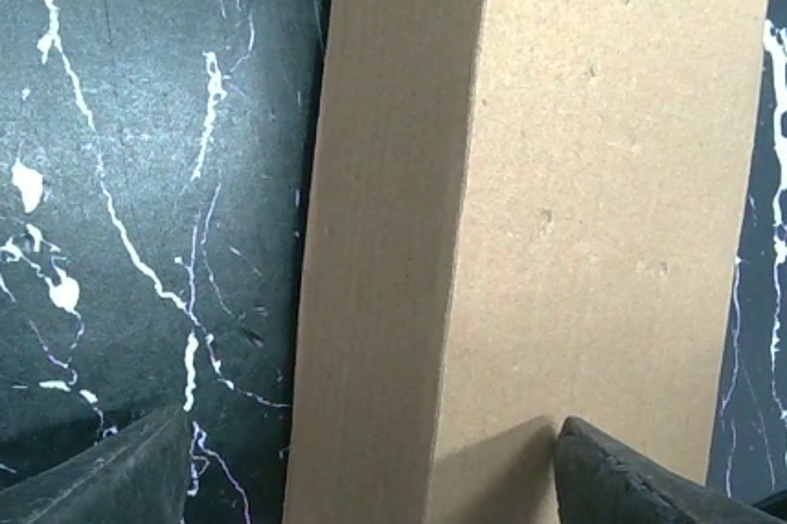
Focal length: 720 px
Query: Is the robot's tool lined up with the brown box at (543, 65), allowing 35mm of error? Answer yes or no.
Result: no
